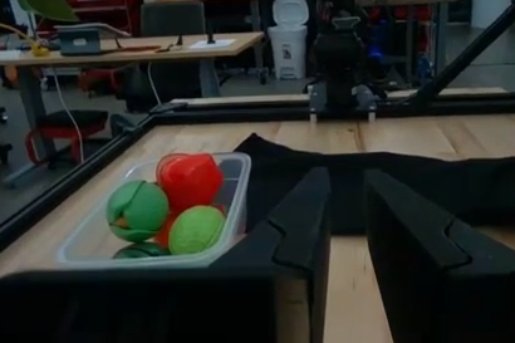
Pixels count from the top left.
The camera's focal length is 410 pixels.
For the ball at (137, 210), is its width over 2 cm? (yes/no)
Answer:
yes
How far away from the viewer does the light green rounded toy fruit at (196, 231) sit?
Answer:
approximately 31.4 cm
